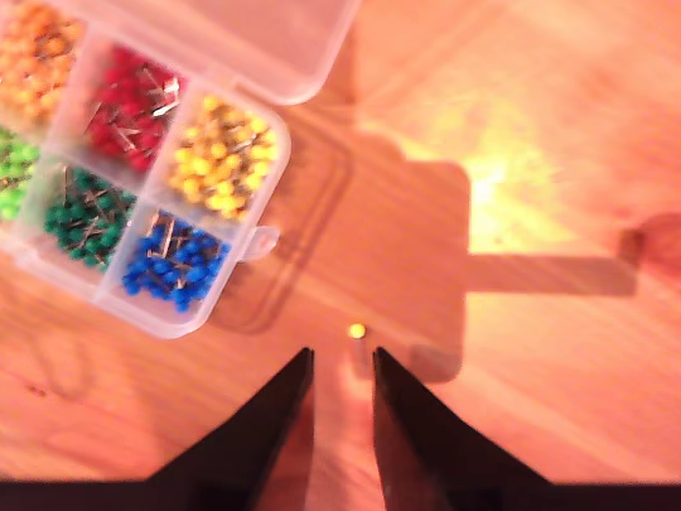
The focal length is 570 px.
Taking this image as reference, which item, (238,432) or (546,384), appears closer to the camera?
(238,432)

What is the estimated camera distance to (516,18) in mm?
139

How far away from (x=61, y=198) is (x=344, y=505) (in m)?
0.124

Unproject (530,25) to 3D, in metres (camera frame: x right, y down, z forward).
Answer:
(0.046, -0.056, 0.139)

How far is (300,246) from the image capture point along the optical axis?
0.520 ft

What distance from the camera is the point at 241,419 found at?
9.7 cm

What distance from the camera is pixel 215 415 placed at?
17.5cm

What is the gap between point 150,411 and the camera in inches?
6.94

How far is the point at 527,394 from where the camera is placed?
0.548ft

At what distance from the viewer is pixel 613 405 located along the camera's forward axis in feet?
0.545

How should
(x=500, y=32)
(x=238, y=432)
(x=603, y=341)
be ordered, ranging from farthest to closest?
(x=603, y=341), (x=500, y=32), (x=238, y=432)

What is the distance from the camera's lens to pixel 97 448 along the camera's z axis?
181 millimetres

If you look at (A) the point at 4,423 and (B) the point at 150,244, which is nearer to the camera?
(B) the point at 150,244

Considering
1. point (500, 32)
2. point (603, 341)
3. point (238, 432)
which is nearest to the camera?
point (238, 432)

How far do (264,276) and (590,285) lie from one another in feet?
0.295

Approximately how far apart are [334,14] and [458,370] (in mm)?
103

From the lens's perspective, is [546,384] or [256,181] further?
[546,384]

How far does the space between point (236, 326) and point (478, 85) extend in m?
0.094

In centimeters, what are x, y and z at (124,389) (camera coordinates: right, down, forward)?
(-6.6, 4.1, 17.4)

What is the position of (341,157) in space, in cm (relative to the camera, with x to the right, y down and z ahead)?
(0.0, -2.6, 15.1)

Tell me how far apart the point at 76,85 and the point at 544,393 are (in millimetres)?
151

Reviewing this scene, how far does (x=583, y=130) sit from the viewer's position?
0.145m

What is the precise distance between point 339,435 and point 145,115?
107 millimetres
